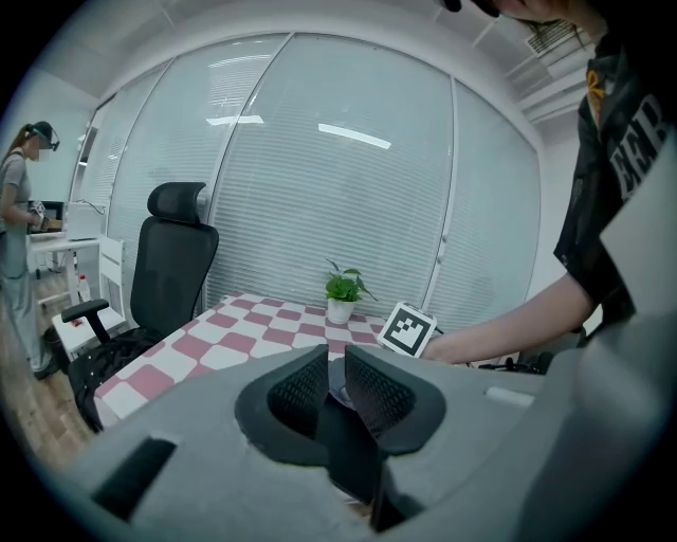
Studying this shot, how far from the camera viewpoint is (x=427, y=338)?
0.193m

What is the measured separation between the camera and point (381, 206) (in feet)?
2.172

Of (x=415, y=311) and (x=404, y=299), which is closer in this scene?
(x=415, y=311)

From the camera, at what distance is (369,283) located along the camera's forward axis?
712mm

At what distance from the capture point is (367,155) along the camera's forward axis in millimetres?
619

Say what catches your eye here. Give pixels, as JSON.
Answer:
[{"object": "dark notebook", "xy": [354, 454]}]

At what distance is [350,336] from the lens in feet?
1.669

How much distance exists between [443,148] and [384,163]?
1.240 feet

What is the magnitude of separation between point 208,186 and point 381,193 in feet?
2.579

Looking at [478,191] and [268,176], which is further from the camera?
[478,191]

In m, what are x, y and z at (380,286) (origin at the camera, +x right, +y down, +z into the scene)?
(0.192, 0.078, 0.718)

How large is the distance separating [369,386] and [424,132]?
1.028 meters

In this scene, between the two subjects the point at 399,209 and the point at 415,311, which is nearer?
the point at 415,311

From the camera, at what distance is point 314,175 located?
62.1 cm

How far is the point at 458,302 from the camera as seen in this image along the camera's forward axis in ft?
2.501

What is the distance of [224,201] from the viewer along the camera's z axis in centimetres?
60.6

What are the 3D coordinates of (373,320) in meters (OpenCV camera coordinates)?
(0.156, 0.224, 0.676)

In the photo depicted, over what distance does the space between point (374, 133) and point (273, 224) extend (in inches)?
24.82
